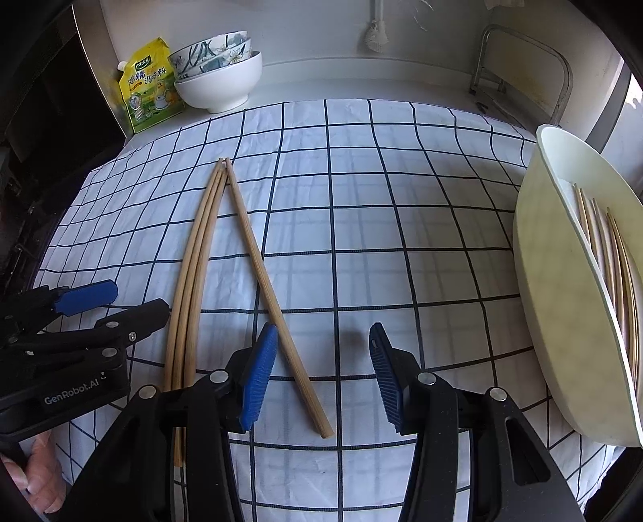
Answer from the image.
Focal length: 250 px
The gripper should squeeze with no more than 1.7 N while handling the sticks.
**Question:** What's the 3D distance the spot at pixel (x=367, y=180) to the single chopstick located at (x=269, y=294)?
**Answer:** 121 mm

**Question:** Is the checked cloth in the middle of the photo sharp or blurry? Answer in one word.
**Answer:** Sharp

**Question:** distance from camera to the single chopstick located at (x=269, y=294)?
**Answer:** 145 mm

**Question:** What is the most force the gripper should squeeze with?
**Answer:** 1.7 N

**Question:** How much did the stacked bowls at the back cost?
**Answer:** The photo can't show what the bowls cost.

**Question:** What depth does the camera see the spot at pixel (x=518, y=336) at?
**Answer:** 121 mm

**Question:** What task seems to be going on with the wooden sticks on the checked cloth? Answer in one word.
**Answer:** Sorting

